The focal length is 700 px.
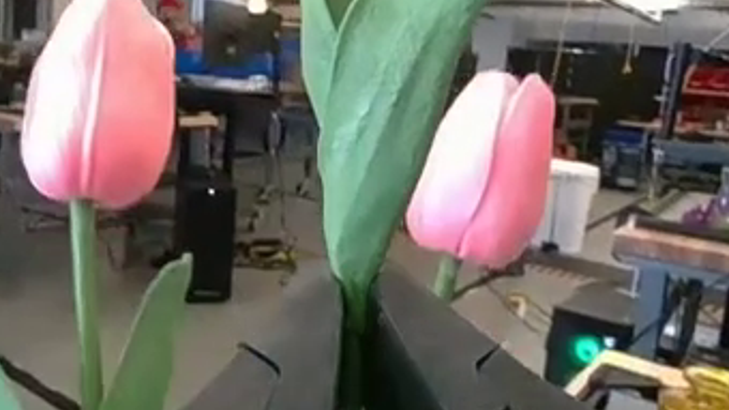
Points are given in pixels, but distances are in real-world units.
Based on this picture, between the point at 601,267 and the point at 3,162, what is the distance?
3.62m

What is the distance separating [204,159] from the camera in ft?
13.13

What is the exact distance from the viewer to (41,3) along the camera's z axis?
462.7 centimetres

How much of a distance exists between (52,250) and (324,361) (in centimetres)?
428.2

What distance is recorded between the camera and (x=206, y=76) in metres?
4.42

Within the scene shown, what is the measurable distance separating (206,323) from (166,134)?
3129 mm

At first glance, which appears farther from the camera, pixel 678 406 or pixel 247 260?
pixel 247 260

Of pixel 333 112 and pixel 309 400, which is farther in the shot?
pixel 333 112

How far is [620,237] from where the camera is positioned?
1.71m

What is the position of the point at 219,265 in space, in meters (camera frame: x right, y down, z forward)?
(-0.735, 0.301, 3.453)

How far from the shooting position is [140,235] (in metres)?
4.00

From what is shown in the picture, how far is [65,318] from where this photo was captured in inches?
119.38

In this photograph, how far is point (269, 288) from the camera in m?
3.68

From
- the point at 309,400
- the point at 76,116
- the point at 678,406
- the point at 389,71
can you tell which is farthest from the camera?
the point at 678,406

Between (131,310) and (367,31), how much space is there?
132.82 inches

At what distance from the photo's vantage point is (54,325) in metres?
2.94

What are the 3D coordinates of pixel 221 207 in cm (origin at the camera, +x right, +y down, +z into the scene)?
(-71.6, 1.0, 340.6)

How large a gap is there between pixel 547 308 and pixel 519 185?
12.445 feet

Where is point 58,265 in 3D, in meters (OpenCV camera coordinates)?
(-1.705, 0.336, 3.718)

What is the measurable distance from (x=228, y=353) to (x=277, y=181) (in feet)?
9.02

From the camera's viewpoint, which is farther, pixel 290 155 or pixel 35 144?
pixel 290 155

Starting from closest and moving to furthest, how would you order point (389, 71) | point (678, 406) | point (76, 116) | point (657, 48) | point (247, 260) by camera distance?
point (389, 71) → point (76, 116) → point (678, 406) → point (247, 260) → point (657, 48)

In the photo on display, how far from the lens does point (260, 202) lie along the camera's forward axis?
5237 mm
